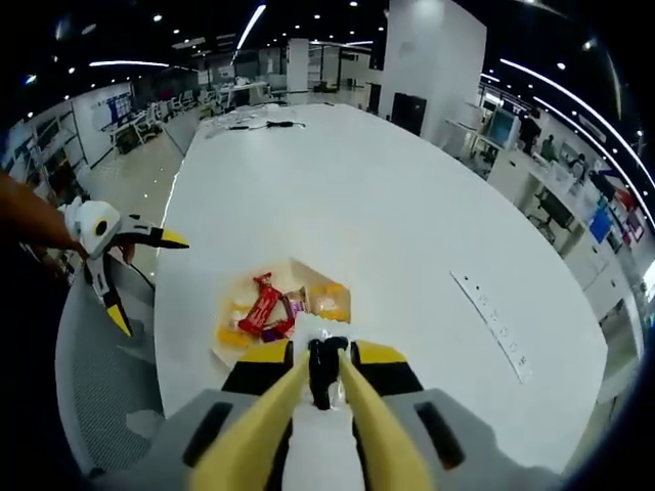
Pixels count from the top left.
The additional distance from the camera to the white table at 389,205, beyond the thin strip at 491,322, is 22.5 cm.
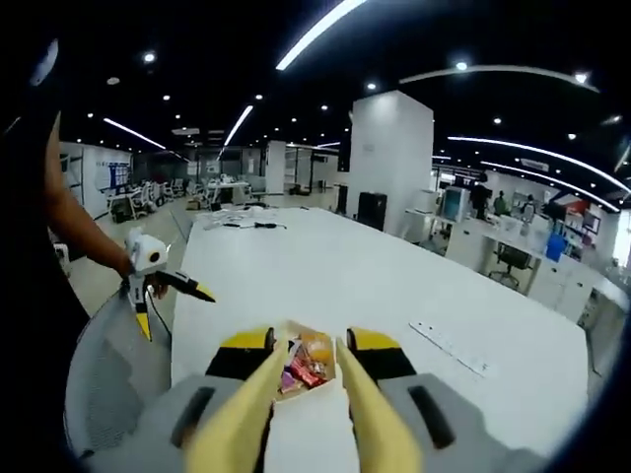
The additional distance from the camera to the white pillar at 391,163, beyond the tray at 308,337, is 228.5 cm.
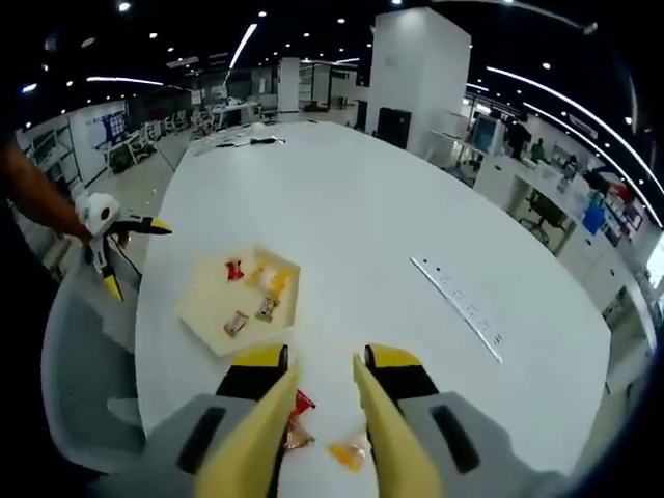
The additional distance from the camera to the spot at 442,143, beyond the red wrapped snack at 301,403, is 232.9 cm.
